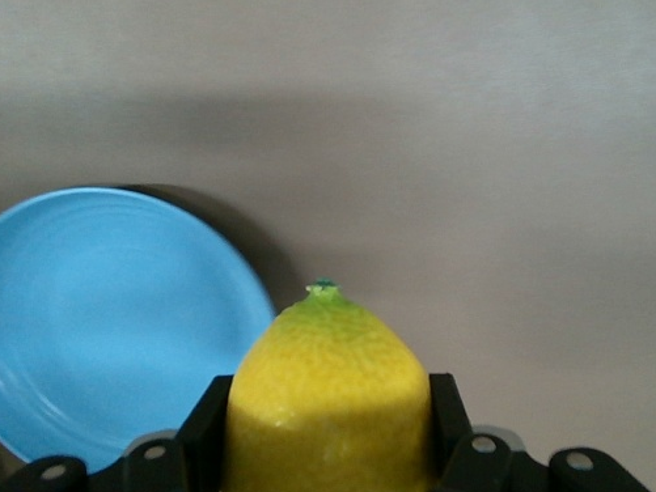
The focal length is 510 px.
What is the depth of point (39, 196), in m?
0.266
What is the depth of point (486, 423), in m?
0.323
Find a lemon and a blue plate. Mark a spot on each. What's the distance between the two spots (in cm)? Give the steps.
Lemon: at (328, 425), depth ≈ 11.2 cm
Blue plate: at (100, 304), depth ≈ 30.1 cm
Gap across the image ≈ 15.1 cm
Depth gap = 30.1 - 11.2 = 18.9 cm
Total distance = sqrt(gap across the image^2 + depth gap^2) = sqrt(15.1^2 + 18.9^2) = 24.2 cm
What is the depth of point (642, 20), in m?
0.267
